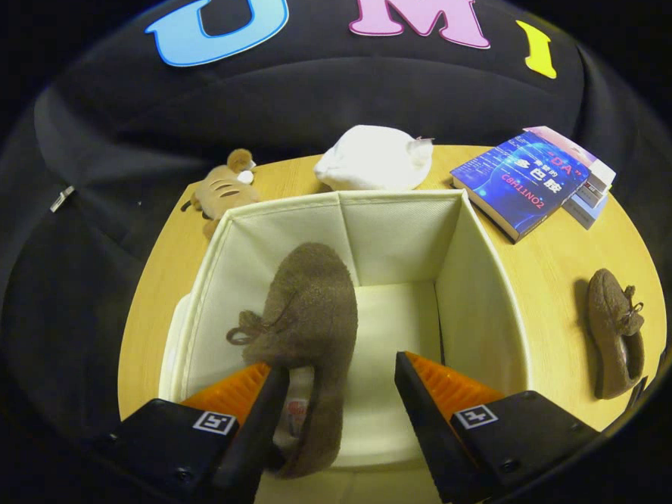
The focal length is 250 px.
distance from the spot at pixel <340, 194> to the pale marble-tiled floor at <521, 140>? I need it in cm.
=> No pale marble-tiled floor in this image
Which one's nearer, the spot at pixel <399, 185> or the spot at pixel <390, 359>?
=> spot at pixel <390, 359>
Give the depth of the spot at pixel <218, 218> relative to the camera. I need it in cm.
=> 38.0
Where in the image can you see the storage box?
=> <478, 281>
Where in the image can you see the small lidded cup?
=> No small lidded cup in view
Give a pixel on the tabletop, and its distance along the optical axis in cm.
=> <555, 266>, 27.6 centimeters
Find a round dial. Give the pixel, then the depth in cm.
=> Not found
